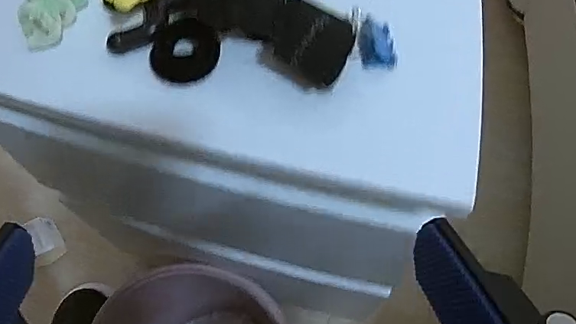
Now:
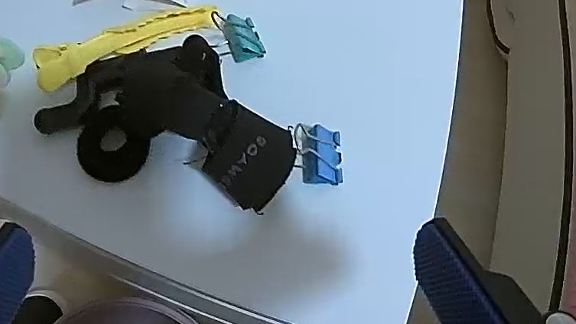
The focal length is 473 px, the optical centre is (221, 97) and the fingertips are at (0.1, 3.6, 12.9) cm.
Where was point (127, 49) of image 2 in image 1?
out of view
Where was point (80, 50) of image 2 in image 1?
out of view
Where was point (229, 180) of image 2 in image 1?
[300, 53]
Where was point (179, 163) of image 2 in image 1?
[248, 63]
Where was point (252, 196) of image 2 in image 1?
[321, 67]
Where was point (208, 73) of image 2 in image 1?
out of view
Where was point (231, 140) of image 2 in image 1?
[297, 24]
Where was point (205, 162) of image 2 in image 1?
[273, 53]
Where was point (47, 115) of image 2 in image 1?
[119, 37]
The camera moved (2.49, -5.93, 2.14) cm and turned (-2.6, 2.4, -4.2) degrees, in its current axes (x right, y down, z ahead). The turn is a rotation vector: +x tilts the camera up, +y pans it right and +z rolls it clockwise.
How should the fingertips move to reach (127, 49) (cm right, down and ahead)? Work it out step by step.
In image 1: out of view, so can't triangulate
Estimated depth ≈ 24.9 cm
Right of the camera = (x - centre x) · depth / focal length = (127 - 221) · 24.9 / 473 = -4.9 cm
Down from the camera = (y - centre y) · depth / focal length = (49 - 97) · 24.9 / 473 = -2.5 cm
Offset = (right, down, depth) - fingertips = (-4.9, -2.5, 24.9) - (0.1, 3.6, 12.9) = (-5.0, -6.1, 12.0) cm
Between the fingers? no
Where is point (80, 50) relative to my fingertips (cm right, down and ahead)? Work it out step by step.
In image 1: out of view, so can't triangulate
Estimated depth ≈ 23.1 cm
Right of the camera ≈ -7.1 cm
Down from the camera ≈ -2.4 cm
Offset = (right, down, depth) - fingertips = (-7.1, -2.4, 23.1) - (0.1, 3.6, 12.9) = (-7.2, -6.0, 10.2) cm
Between the fingers? no
